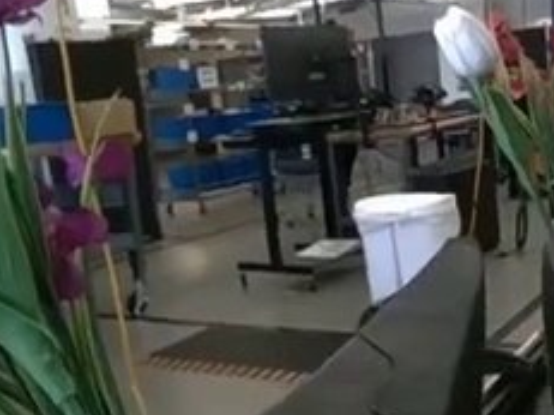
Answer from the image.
camera depth of the spot at (312, 77) (m): 4.30
point-to-point distance the spot at (22, 253)–the spot at (181, 58) (m): 5.46
far object the spot at (305, 284) vs the spot at (22, 253): spot at (305, 284)
closer to camera (the spot at (181, 58) vs the spot at (233, 368)): spot at (233, 368)
proximity winner the spot at (221, 363) vs the spot at (226, 63): spot at (221, 363)
the spot at (312, 77) to the spot at (305, 284) straight line (m): 1.15
